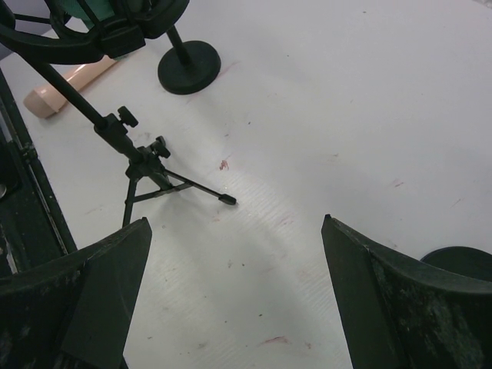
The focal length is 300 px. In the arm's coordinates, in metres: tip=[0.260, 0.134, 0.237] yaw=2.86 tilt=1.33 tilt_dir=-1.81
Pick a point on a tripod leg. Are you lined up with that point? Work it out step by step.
Tripod leg: pixel (132, 186)
Going straight down, the gripper lands at: (275, 286)
Error right in the picture ≈ -0.156 m
Error up in the picture ≈ 0.108 m
Picture right, in the arm's axes = (cos(yaw), sin(yaw)) = (cos(2.86), sin(2.86)) = (-0.961, 0.278)
Picture up, in the arm's axes = (-sin(yaw), cos(yaw)) = (-0.278, -0.961)
Move = error right · picture right + error up · picture up = -0.156 · (-0.961, 0.278) + 0.108 · (-0.278, -0.961) = (0.120, -0.147) m
New position = tip + move = (0.260, 0.134) + (0.120, -0.147) = (0.380, -0.013) m
Distance to move = √(0.120² + (-0.147)²) = 0.190 m
Lined up (within 0.02 m)? 0.190 ≥ 0.02, so no
